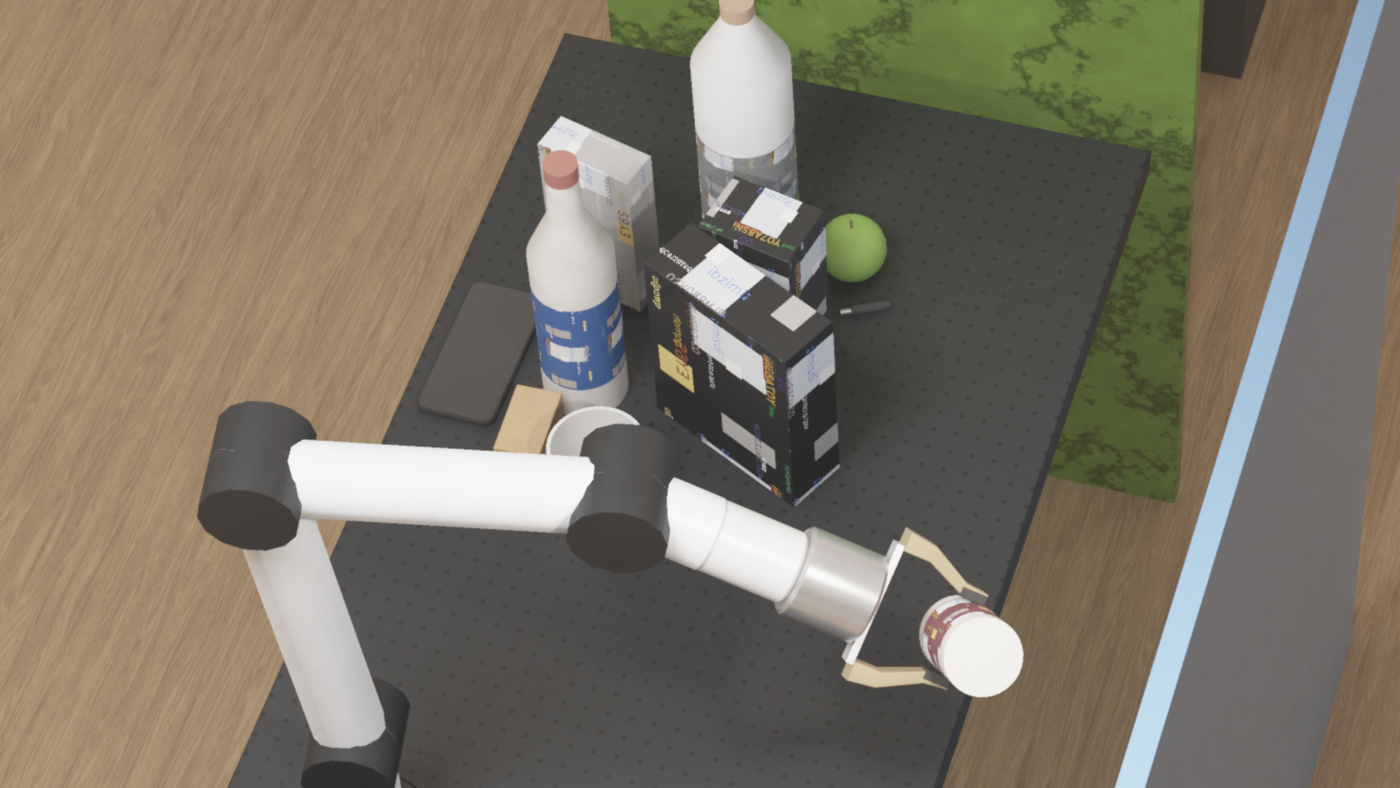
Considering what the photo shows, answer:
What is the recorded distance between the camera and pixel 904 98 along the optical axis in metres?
4.460

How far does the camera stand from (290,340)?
503.8 cm

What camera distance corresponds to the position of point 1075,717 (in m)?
4.677

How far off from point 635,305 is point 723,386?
216mm

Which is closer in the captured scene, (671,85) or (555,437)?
(555,437)

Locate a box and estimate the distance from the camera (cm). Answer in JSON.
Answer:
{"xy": [743, 364], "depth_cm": 386.0}

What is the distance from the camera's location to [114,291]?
16.717ft

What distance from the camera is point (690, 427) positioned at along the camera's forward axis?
401.3cm

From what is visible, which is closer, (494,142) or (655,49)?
(655,49)

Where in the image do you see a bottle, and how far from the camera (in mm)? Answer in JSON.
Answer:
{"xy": [971, 646], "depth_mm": 3372}

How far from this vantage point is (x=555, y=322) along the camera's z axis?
3935 millimetres

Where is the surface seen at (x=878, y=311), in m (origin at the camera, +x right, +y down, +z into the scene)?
(0.160, -0.074, 4.090)

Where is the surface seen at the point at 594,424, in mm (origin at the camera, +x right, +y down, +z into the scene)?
(-92, 27, 3962)

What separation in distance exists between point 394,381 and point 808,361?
1238mm

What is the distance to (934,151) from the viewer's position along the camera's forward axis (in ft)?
13.799

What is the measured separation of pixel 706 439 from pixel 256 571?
669mm

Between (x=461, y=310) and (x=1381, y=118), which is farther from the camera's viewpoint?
(x=461, y=310)

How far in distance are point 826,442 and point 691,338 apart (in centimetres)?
15.2

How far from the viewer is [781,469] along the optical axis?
12.904 ft
